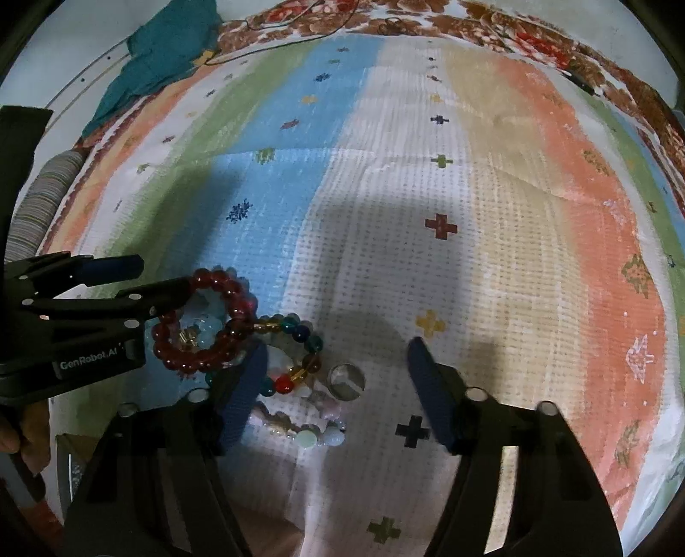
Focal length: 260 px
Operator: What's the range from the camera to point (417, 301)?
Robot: 13.4 centimeters
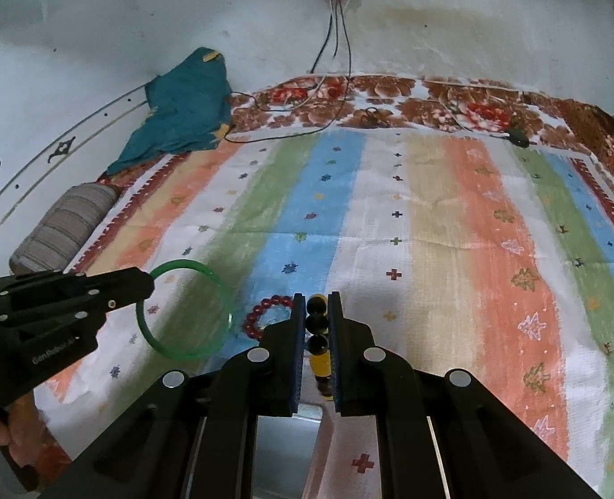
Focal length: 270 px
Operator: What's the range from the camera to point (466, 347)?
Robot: 25.3 centimeters
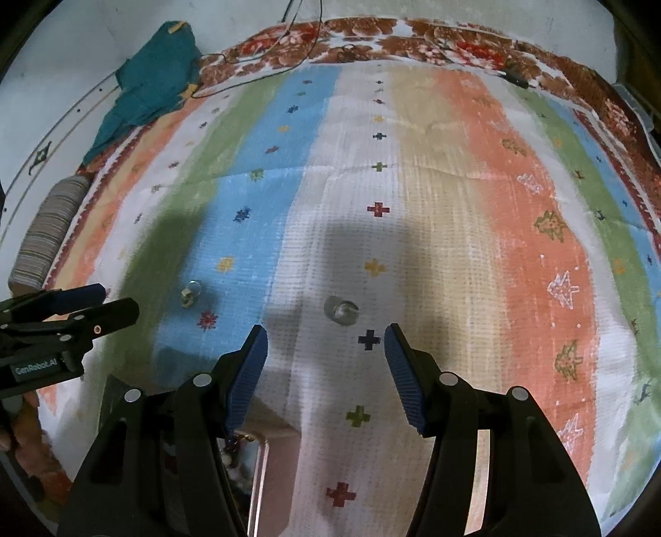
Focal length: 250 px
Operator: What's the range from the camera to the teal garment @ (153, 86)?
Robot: 49.3 centimeters
